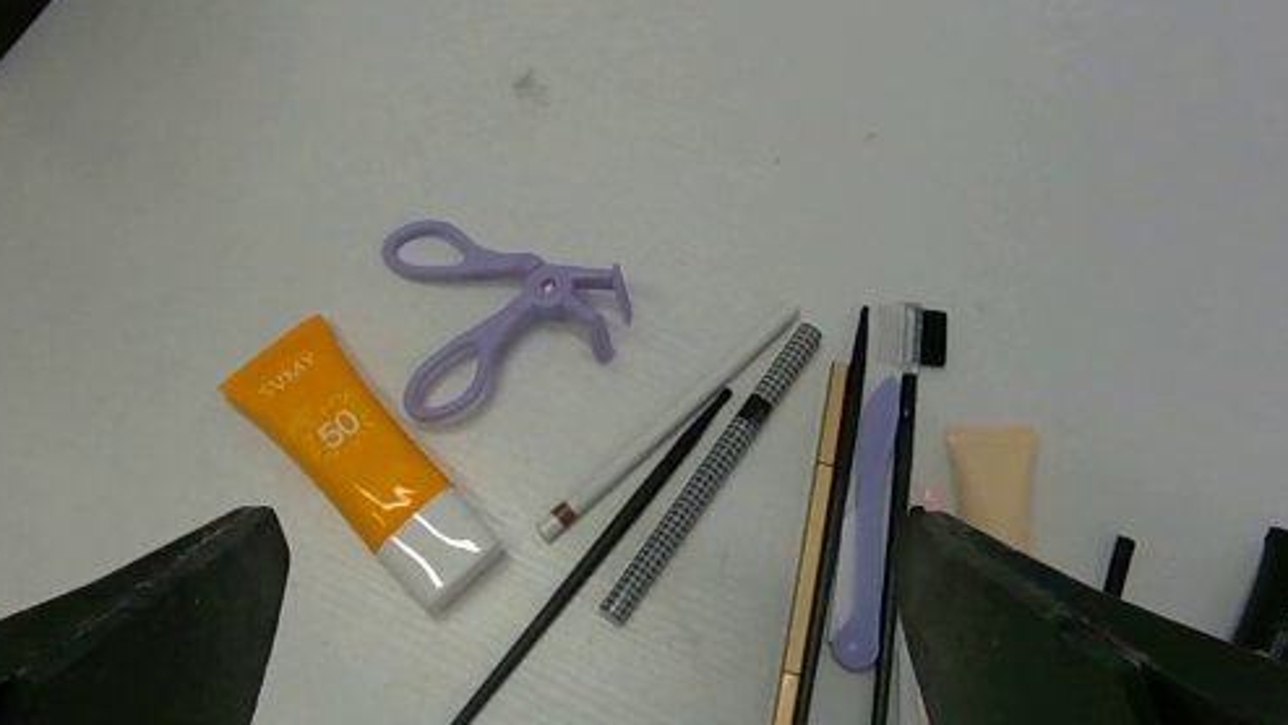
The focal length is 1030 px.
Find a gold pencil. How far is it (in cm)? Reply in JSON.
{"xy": [806, 590], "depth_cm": 34.3}
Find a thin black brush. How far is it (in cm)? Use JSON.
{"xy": [582, 575], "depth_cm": 35.0}
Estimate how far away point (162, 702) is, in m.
0.110
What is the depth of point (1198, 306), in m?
0.381
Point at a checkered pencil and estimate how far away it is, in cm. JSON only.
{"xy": [710, 473], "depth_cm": 35.7}
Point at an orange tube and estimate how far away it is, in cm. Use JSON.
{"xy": [348, 447], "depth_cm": 35.4}
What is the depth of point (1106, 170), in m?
0.404
